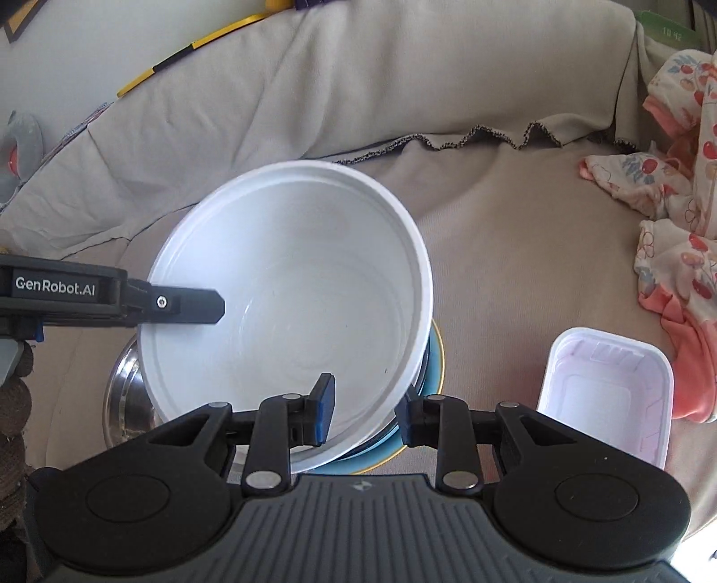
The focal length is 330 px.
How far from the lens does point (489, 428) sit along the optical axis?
0.275 ft

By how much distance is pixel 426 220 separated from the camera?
0.347 meters

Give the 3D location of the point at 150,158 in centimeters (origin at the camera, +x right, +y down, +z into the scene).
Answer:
(-43.3, -29.6, 53.8)

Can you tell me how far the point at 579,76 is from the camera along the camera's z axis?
0.364m

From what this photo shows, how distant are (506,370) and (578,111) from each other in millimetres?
470

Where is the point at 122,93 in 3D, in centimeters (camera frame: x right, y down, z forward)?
(-45.5, -39.6, 41.8)

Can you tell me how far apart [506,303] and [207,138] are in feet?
1.835

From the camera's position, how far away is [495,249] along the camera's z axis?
32.3cm

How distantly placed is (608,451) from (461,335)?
0.228m

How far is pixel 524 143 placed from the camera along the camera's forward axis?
41.2 cm

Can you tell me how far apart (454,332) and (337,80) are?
41.6 cm

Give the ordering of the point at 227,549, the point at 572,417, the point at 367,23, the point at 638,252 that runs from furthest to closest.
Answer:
1. the point at 367,23
2. the point at 638,252
3. the point at 572,417
4. the point at 227,549

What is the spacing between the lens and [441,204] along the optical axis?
35.8 centimetres

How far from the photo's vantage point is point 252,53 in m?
0.405

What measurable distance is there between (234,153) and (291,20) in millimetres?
260

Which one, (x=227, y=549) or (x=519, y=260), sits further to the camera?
(x=519, y=260)

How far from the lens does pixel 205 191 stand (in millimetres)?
567

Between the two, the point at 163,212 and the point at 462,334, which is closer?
the point at 462,334

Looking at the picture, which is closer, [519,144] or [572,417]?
[572,417]

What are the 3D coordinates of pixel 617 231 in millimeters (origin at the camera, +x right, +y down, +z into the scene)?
(294, -82, 299)

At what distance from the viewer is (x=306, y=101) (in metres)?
0.460

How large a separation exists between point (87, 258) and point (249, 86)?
0.623 metres

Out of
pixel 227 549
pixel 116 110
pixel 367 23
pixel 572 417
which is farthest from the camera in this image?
pixel 116 110
